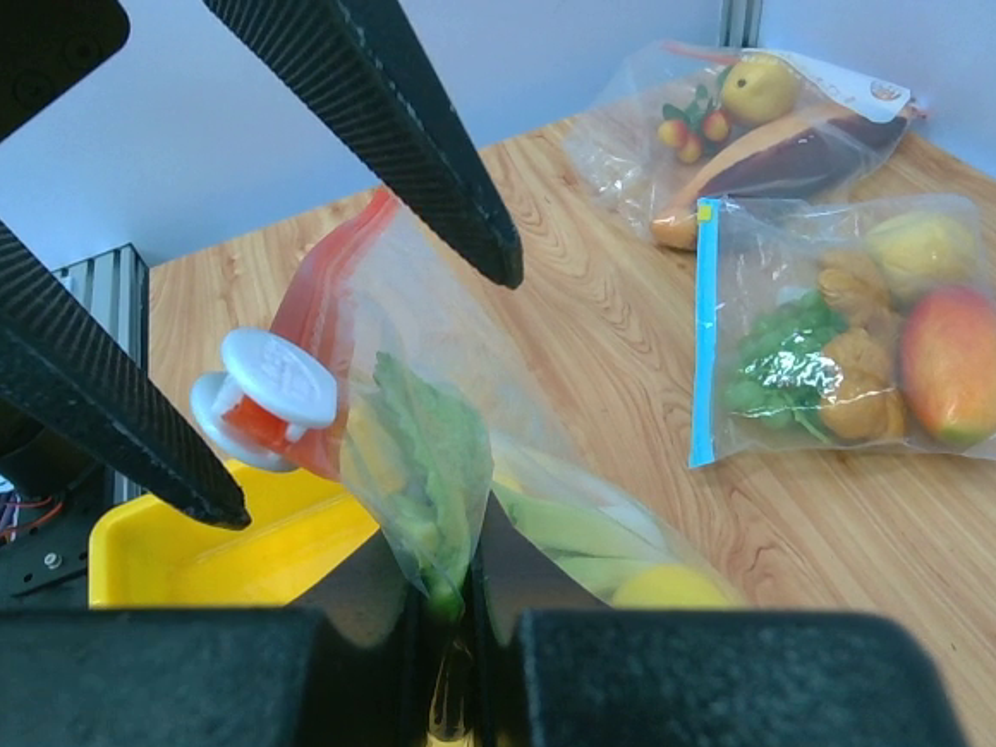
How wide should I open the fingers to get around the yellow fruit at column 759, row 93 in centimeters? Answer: 6.2 centimeters
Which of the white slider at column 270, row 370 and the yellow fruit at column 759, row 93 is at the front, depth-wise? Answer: the white slider
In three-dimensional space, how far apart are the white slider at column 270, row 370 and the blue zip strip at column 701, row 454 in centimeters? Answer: 36.8 centimeters
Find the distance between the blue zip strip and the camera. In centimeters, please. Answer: 39.6 centimeters
